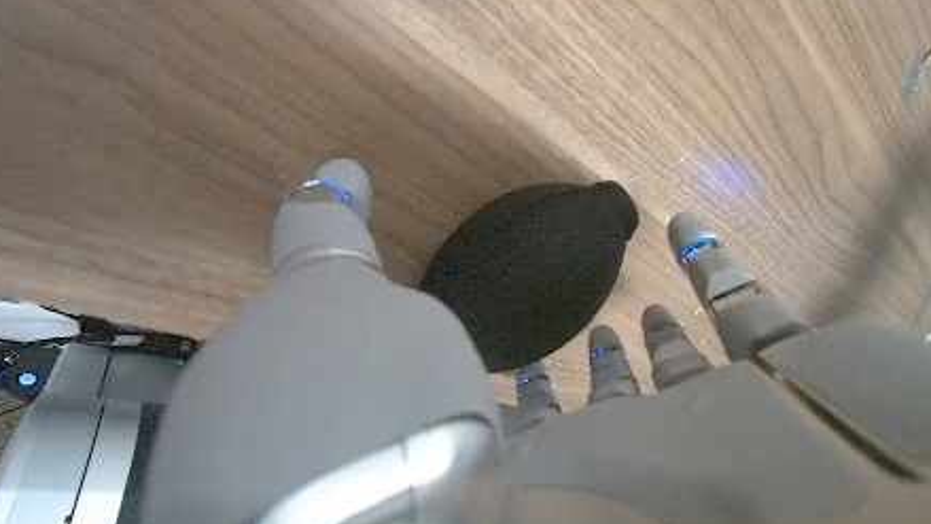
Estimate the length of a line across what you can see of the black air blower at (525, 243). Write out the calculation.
Real size ≈ 5.1 cm
Endpoints: (490, 202), (591, 319)
Apparent size = √((591 - 490)² + (319 - 202)²) = 155 px
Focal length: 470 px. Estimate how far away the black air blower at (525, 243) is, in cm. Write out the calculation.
Depth = focal length × real size / apparent size = 470 × 5.1 / 155 = 15.5 cm
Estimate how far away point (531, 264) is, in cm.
15.3
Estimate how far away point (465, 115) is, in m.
0.163
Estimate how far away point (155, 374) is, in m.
0.647
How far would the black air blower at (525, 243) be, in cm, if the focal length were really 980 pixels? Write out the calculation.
Depth = focal length × real size / apparent size = 980 × 5.1 / 155 = 32.2 cm
